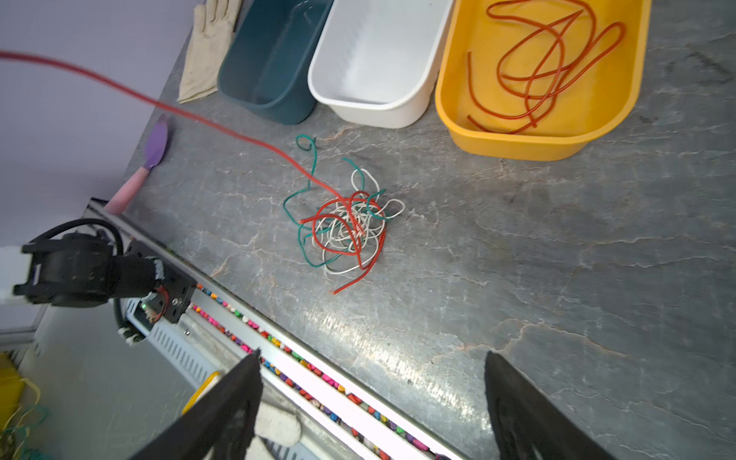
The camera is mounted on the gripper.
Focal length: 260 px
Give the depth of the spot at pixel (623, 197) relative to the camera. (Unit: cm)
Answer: 24.9 centimetres
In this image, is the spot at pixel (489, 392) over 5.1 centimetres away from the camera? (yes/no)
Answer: yes
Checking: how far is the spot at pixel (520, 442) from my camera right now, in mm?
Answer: 71 millimetres
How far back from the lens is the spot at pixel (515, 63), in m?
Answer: 0.307 metres
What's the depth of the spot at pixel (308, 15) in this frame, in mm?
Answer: 456 millimetres
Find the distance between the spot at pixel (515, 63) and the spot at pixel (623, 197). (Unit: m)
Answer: 0.180 metres
